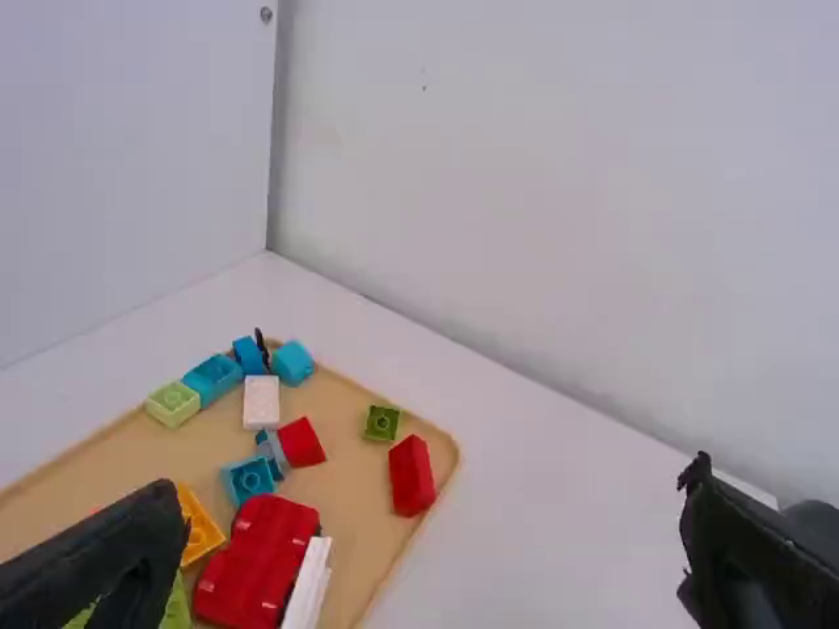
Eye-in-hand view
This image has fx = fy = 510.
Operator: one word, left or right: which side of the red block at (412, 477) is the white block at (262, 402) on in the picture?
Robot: Left
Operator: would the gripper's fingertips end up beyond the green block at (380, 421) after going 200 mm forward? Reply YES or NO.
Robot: NO
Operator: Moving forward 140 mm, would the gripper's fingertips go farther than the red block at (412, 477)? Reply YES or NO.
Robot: NO
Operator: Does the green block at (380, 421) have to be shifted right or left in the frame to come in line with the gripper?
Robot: Right
